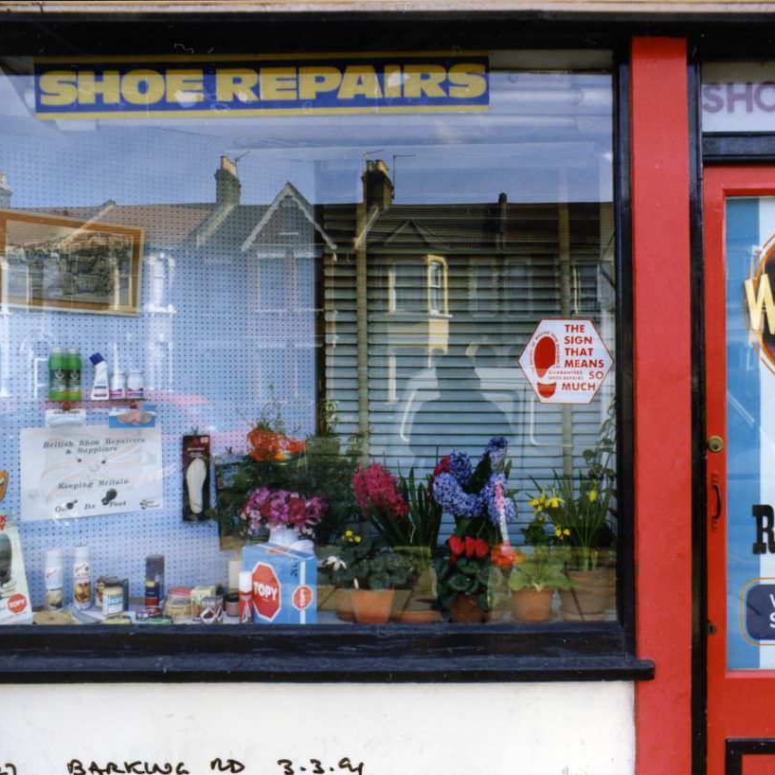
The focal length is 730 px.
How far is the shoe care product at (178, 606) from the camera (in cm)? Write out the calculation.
Edge pixels: (178, 585), (178, 623)
True size ≈ 17.4 cm
Size in pixels = 623 - 585 = 38 px
Depth = focal length × true size / size in pixels = 730 × 17.4 / 38 = 334.3 cm
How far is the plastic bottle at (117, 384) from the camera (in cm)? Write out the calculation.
Edge pixels: (117, 365), (116, 400)
True size ≈ 17.6 cm
Size in pixels = √((117 - 116)² + (400 - 365)²) = 35 px
Depth = focal length × true size / size in pixels = 730 × 17.6 / 35 = 367.1 cm
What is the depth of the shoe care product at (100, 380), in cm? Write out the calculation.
Edge pixels: (98, 352), (99, 401)
True size ≈ 24.5 cm
Size in pixels = √((99 - 98)² + (401 - 352)²) = 49 px
Depth = focal length × true size / size in pixels = 730 × 24.5 / 49 = 365.0 cm
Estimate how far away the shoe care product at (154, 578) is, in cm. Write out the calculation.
Edge pixels: (158, 553), (156, 610)
True size ≈ 27.0 cm
Size in pixels = √((158 - 156)² + (610 - 553)²) = 57 px
Depth = focal length × true size / size in pixels = 730 × 27.0 / 57 = 345.8 cm
